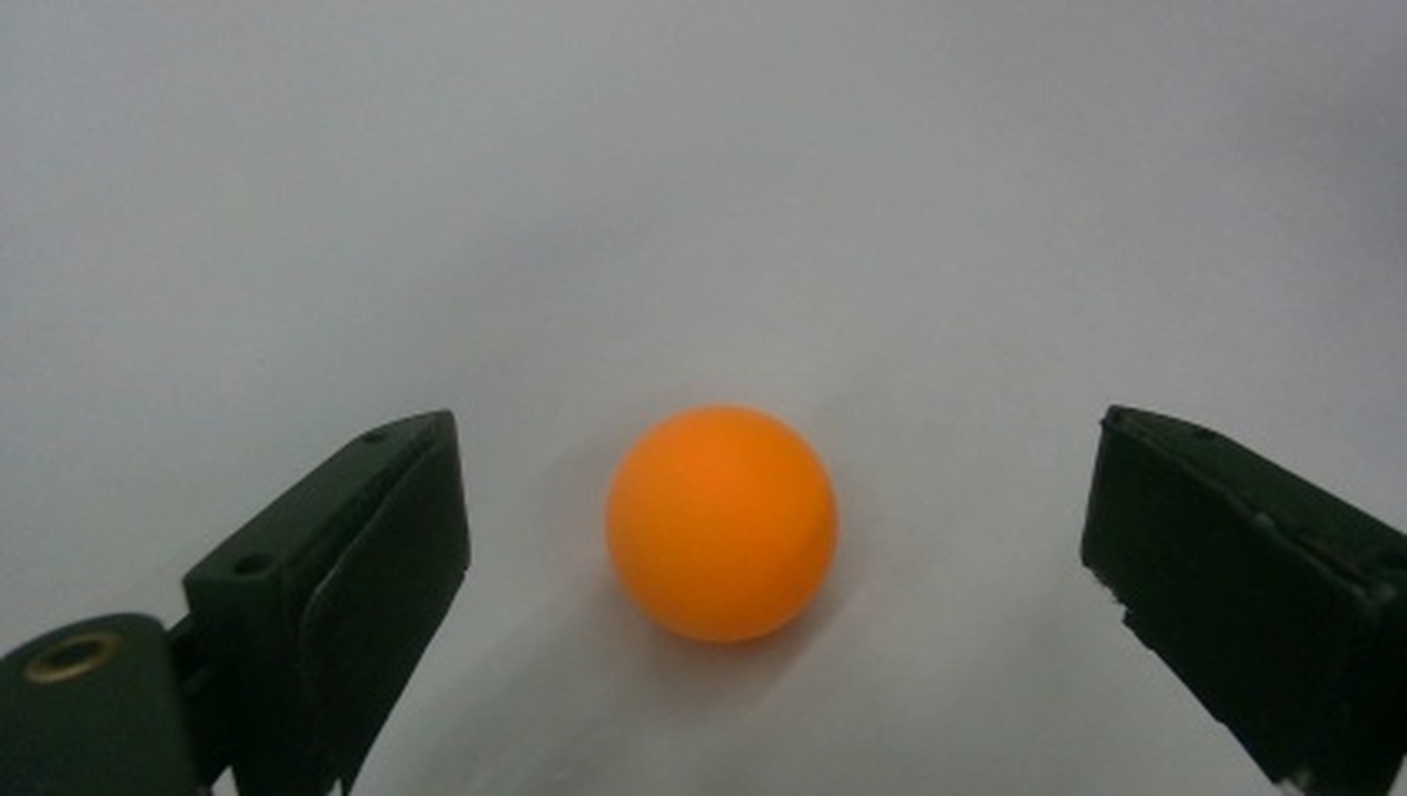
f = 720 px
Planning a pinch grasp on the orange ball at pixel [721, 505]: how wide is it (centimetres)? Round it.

Maybe 4 centimetres.

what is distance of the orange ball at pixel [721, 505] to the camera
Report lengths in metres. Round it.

Close to 0.11 metres.

